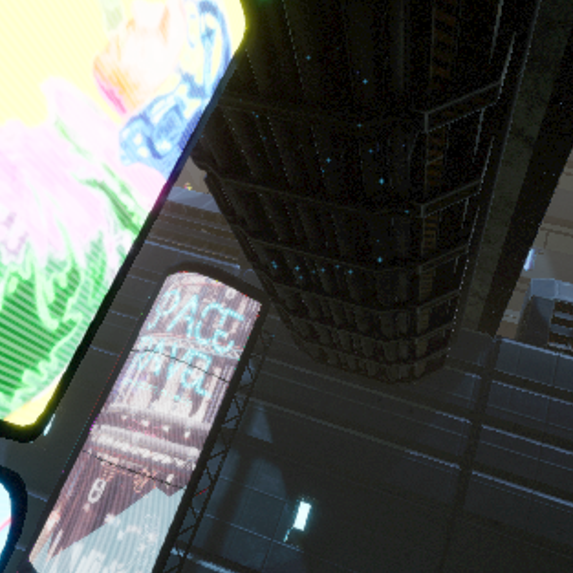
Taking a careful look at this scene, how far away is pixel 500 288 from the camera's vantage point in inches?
417

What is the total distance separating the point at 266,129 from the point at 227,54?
12.1 ft

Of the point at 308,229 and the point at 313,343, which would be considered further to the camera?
the point at 313,343

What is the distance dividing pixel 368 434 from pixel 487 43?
9499 millimetres

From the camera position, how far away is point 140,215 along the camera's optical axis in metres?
1.39

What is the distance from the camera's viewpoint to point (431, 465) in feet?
37.9

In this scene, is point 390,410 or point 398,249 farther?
point 390,410

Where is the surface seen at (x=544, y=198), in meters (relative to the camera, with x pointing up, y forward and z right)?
(1.21, 7.66, 3.55)

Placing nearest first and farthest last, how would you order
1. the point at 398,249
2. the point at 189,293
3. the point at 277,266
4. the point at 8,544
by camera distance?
the point at 8,544
the point at 398,249
the point at 277,266
the point at 189,293

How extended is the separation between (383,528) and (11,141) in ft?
38.8

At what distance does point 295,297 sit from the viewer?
9258 mm

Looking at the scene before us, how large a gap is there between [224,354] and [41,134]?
1243cm

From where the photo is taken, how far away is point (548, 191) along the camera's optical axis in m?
7.48

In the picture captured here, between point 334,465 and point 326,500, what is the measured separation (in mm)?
682

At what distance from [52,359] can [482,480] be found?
37.6 ft

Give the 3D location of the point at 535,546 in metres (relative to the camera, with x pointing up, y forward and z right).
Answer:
(-4.84, 10.83, 4.69)

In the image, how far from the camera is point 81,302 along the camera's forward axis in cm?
129

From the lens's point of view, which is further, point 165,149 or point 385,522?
point 385,522

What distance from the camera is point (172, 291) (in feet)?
46.6

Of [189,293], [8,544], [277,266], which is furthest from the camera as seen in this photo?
[189,293]

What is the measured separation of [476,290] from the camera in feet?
36.3

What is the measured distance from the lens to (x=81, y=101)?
43.9 inches

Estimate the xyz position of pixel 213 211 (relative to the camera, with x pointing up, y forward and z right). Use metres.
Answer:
(2.01, 15.55, -1.85)
